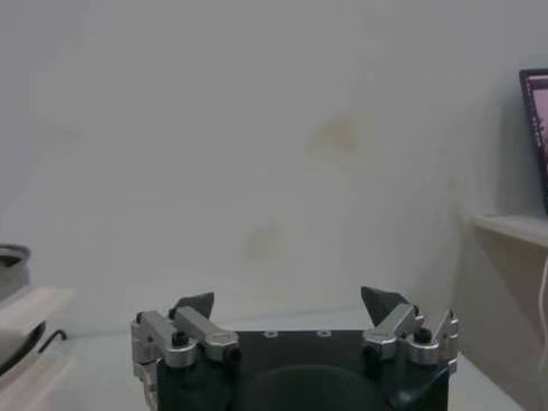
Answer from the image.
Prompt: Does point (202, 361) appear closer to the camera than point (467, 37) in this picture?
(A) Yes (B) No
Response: (A) Yes

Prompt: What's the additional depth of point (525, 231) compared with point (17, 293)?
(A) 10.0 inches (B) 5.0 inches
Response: (A) 10.0 inches

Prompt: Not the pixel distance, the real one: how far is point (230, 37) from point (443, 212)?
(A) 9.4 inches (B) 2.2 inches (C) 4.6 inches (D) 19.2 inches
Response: (D) 19.2 inches

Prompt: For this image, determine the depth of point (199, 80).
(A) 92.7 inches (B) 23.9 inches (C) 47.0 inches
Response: (B) 23.9 inches

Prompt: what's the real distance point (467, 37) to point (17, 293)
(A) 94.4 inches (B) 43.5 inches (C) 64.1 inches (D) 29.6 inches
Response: (D) 29.6 inches

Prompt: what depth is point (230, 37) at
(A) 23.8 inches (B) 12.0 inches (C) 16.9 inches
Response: (A) 23.8 inches

